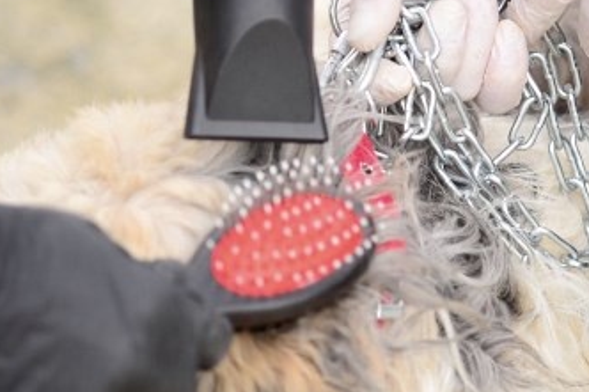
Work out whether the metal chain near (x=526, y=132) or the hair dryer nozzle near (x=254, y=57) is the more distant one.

the metal chain

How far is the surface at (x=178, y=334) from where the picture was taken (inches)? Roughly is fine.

28 inches

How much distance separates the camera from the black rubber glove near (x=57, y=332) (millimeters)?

693 millimeters

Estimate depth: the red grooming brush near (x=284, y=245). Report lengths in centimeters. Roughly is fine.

77 centimeters

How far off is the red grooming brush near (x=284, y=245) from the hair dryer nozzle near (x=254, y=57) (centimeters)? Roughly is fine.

10 centimeters

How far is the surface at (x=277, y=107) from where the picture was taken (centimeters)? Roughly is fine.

83 centimeters

